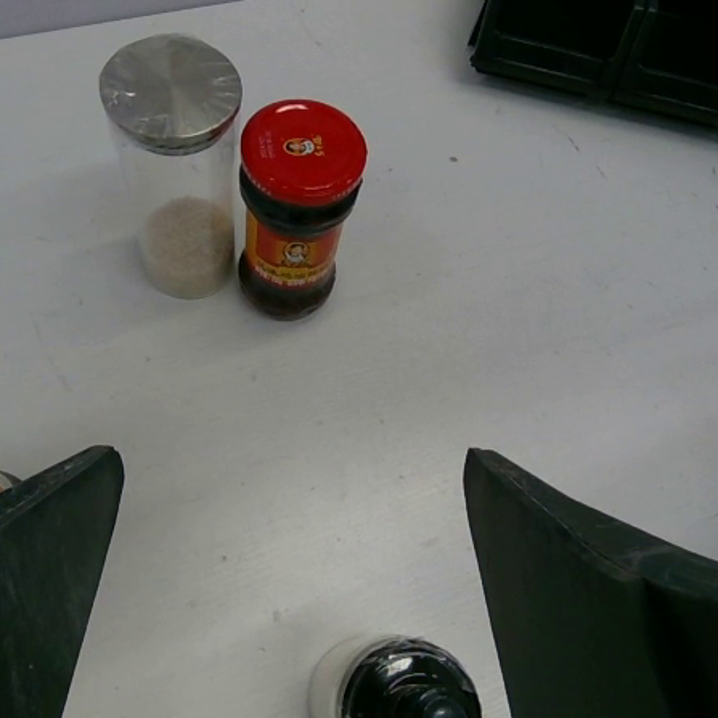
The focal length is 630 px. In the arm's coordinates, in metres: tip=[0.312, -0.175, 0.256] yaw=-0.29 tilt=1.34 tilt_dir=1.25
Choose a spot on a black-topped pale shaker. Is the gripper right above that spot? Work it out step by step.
Black-topped pale shaker: at (402, 715)
Going straight down, the gripper lands at: (249, 601)
Error right in the image ≈ 0.053 m
Error up in the image ≈ -0.056 m
Image right, in the arm's axes = (cos(yaw), sin(yaw)) = (cos(-0.29), sin(-0.29)) = (0.958, -0.286)
Image up, in the arm's axes = (-sin(yaw), cos(yaw)) = (0.286, 0.958)
Move = error right × image right + error up × image up = 0.053 × (0.958, -0.286) + (-0.056) × (0.286, 0.958) = (0.035, -0.069) m
Goal = tip + move = (0.312, -0.175) + (0.035, -0.069) = (0.347, -0.244) m
Distance to move = √(0.035² + (-0.069)²) = 0.077 m
Lined up (within 0.02 m)? 0.077 ≥ 0.02, so no
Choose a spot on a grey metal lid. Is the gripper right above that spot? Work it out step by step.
Grey metal lid: at (171, 87)
Going straight down, the gripper lands at: (249, 601)
Error right in the image ≈ -0.056 m
Error up in the image ≈ 0.217 m
Image right, in the arm's axes = (cos(yaw), sin(yaw)) = (cos(-0.29), sin(-0.29)) = (0.958, -0.286)
Image up, in the arm's axes = (-sin(yaw), cos(yaw)) = (0.286, 0.958)
Move = error right × image right + error up × image up = -0.056 × (0.958, -0.286) + 0.217 × (0.286, 0.958) = (0.008, 0.224) m
Goal = tip + move = (0.312, -0.175) + (0.008, 0.224) = (0.320, 0.049) m
Distance to move = √(0.008² + 0.224²) = 0.224 m
Lined up (within 0.02 m)? 0.224 ≥ 0.02, so no
